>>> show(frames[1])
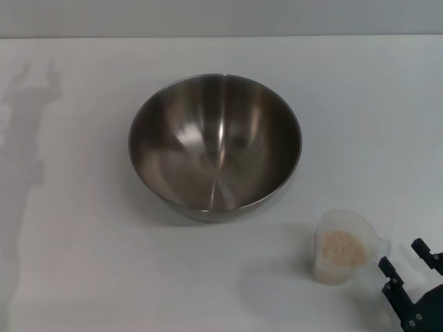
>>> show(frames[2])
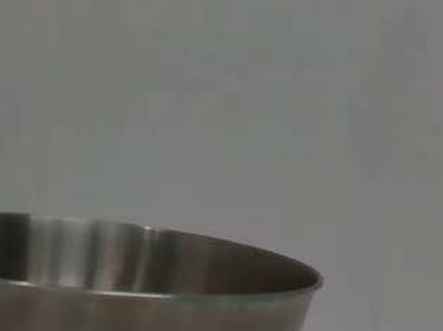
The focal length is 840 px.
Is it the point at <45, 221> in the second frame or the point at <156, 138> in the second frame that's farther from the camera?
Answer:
The point at <156, 138> in the second frame
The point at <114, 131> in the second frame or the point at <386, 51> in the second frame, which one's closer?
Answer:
The point at <386, 51> in the second frame
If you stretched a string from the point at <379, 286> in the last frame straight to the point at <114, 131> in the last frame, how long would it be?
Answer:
10.1 inches
